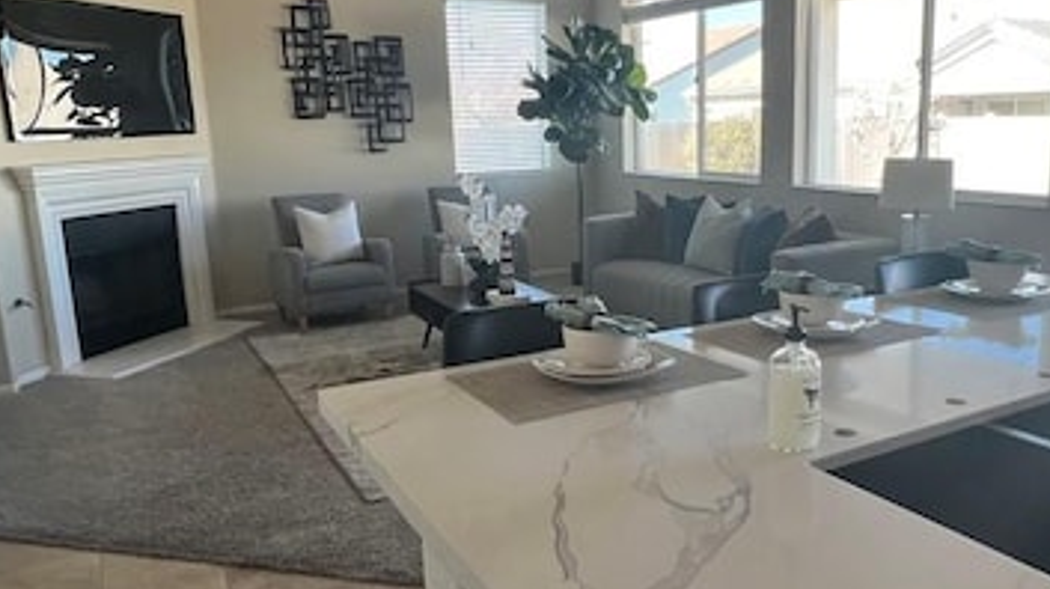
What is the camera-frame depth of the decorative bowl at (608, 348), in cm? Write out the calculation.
Edge pixels: (563, 350), (644, 347)
Physical span across the line of sight: about 13.8 cm
Span in pixels = sqrt((644 - 563)^2 + (350 - 347)^2) = 81 px
Focal length: about 850 px
Depth = focal length * physical span / span in pixels = 850 * 13.8 / 81 = 144.8 cm
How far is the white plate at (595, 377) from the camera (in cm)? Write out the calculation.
Edge pixels: (533, 367), (672, 366)
Physical span across the line of sight: about 23.4 cm
Span in pixels = sqrt((672 - 533)^2 + (367 - 366)^2) = 139 px
Depth = focal length * physical span / span in pixels = 850 * 23.4 / 139 = 143.1 cm
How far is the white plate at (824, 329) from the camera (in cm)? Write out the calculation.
Edge pixels: (751, 321), (875, 327)
Physical span across the line of sight: about 25.6 cm
Span in pixels = sqrt((875 - 751)^2 + (327 - 321)^2) = 124 px
Depth = focal length * physical span / span in pixels = 850 * 25.6 / 124 = 175.5 cm
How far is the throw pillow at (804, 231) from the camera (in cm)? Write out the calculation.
Edge pixels: (779, 243), (837, 235)
Physical span across the line of sight: about 31.5 cm
Span in pixels = sqrt((837 - 779)^2 + (243 - 235)^2) = 59 px
Depth = focal length * physical span / span in pixels = 850 * 31.5 / 59 = 453.8 cm
